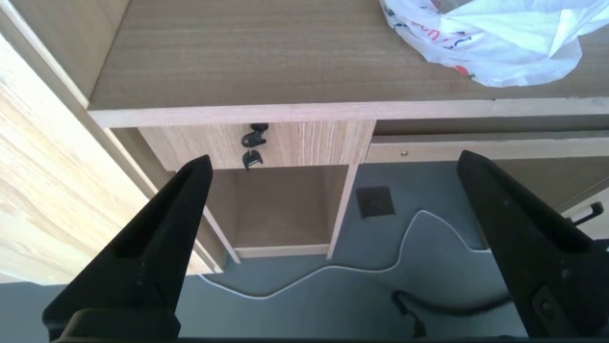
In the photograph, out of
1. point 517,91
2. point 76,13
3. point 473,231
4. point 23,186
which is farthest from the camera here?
point 473,231

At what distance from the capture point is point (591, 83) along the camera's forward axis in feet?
1.244

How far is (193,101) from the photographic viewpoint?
1.111 ft

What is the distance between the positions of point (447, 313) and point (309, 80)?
32.49 inches

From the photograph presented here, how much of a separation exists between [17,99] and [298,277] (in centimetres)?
75.2

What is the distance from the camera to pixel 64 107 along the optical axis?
0.315 metres

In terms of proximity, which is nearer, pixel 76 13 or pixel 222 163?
pixel 76 13

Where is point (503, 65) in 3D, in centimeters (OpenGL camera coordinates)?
(21.6, 11.4, -34.6)

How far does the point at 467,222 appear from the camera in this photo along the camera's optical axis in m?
1.024

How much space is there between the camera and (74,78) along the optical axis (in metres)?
0.315

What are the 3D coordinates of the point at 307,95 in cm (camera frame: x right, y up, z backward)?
(0.3, 8.2, -34.8)

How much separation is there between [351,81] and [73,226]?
512mm

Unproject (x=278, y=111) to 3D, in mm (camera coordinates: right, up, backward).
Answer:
(-29, 65, -347)

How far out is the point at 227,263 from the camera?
91.1 centimetres

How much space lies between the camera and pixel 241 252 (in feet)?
2.810

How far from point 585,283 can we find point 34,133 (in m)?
0.452

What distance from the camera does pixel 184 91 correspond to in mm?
347

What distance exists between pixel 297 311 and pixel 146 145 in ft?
2.031

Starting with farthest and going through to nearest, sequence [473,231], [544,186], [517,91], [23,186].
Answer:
1. [473,231]
2. [544,186]
3. [23,186]
4. [517,91]

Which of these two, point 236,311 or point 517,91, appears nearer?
point 517,91

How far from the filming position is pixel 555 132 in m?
0.469

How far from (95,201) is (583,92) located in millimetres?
660

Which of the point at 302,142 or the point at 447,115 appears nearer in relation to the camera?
the point at 447,115
